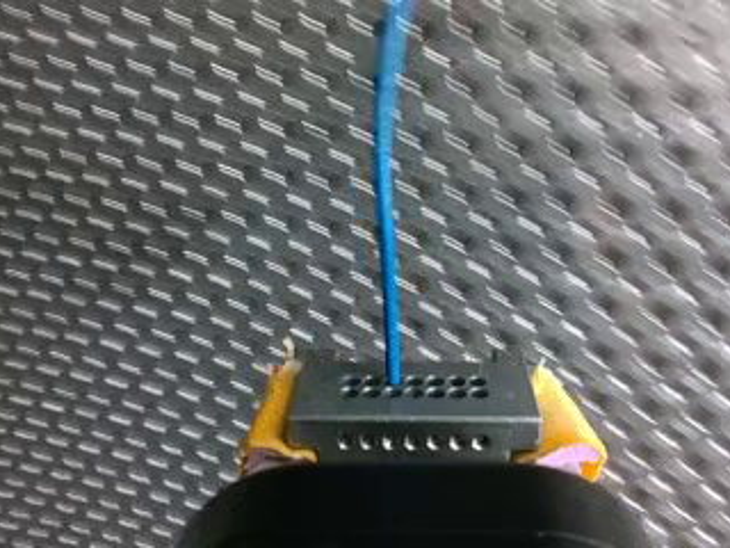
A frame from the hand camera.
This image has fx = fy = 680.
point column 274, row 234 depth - 307 mm
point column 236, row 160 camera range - 305 mm
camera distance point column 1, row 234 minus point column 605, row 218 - 86 mm
